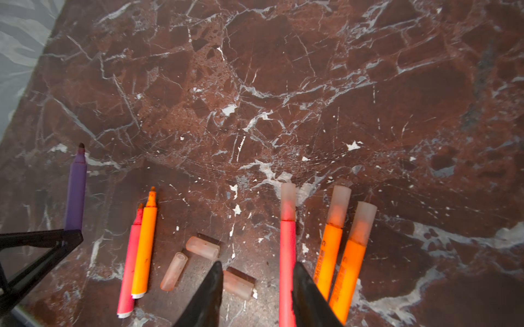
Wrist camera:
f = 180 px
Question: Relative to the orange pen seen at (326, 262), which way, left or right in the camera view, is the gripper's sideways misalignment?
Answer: Left

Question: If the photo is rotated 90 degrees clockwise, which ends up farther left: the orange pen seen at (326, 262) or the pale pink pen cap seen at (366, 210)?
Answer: The orange pen

